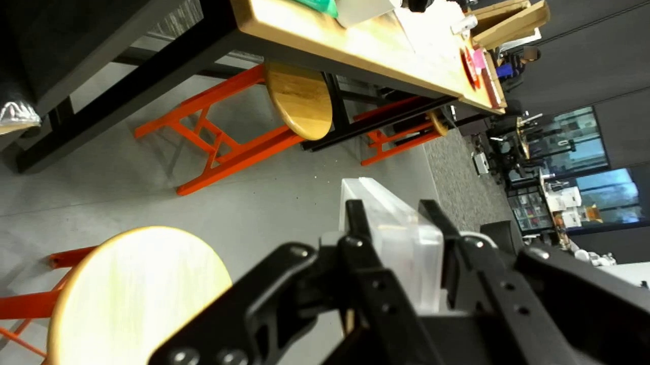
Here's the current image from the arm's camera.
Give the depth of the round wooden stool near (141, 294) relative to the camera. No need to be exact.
62 centimetres
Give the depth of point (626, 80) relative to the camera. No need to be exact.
459 centimetres
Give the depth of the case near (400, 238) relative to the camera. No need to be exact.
14 centimetres
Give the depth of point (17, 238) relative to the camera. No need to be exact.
102 centimetres
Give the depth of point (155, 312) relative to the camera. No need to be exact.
63 centimetres
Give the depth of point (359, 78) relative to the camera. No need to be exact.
100 centimetres
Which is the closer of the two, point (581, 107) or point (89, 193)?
Point (89, 193)
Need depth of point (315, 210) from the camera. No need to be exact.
208 centimetres
